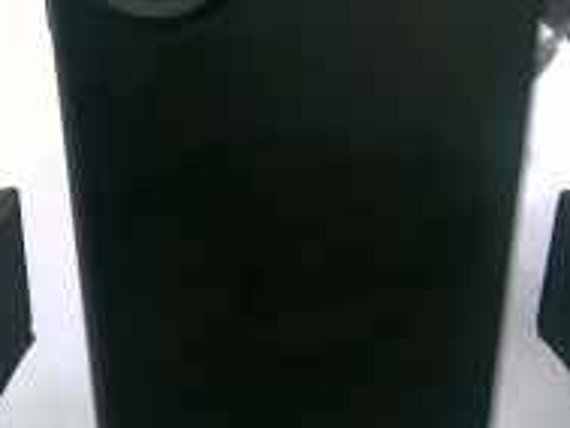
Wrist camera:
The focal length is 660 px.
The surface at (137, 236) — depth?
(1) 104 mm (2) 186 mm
(1) 104 mm
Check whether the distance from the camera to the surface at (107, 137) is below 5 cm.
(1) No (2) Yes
(1) No
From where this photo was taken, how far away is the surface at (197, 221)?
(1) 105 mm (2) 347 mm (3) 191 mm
(1) 105 mm
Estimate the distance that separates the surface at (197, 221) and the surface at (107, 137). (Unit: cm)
2.0 cm
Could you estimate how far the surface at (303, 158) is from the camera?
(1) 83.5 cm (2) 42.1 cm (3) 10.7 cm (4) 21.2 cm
(3) 10.7 cm
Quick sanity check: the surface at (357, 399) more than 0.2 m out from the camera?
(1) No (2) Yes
(1) No
